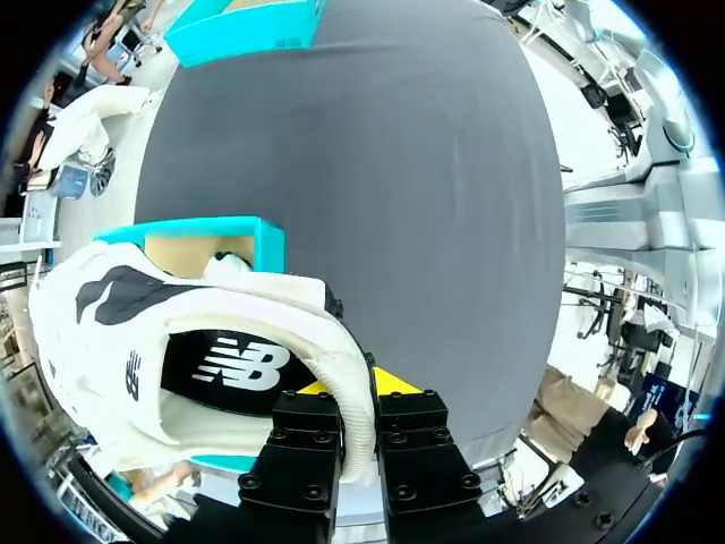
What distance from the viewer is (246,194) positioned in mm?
333

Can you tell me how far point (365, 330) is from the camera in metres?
0.388

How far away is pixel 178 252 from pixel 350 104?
390 millimetres

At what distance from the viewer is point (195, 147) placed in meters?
0.304

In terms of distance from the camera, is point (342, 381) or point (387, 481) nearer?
point (387, 481)

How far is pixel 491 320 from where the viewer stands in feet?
1.402

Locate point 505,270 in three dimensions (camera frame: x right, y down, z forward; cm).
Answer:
(29.3, -1.5, 42.0)

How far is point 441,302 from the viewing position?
0.403 meters

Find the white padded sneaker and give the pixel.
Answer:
(137, 329)

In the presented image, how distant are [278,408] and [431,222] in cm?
37.1

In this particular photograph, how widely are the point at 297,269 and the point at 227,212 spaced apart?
151 millimetres

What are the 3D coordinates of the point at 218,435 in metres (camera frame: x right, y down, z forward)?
(-0.081, 0.090, 0.096)

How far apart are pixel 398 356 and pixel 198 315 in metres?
0.372

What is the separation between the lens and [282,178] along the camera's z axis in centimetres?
33.9

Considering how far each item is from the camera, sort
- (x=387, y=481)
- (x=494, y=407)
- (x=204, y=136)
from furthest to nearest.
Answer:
(x=494, y=407)
(x=204, y=136)
(x=387, y=481)

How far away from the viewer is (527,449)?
1.039m

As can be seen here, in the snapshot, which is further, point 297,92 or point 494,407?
point 494,407

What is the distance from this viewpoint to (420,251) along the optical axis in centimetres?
38.7
